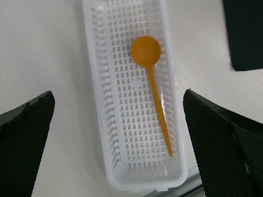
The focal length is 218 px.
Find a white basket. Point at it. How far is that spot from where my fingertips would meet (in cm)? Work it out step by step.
Where the fingertips would meet: at (117, 94), depth ≈ 14.9 cm
White basket: at (99, 100), depth ≈ 29.0 cm
Forward = object depth − fingertip depth = 29.0 − 14.9 = 14.1 cm
Right of the fingertips ≈ -2.6 cm
Down from the fingertips ≈ 2.5 cm
Distance = √(forward² + right² + down²) = √(14.1² + (-2.6)² + 2.5²) = 14.6 cm
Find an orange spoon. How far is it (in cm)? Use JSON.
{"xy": [152, 83], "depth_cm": 30.8}
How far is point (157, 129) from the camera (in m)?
0.316
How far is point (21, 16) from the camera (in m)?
0.332
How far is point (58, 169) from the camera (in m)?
0.336
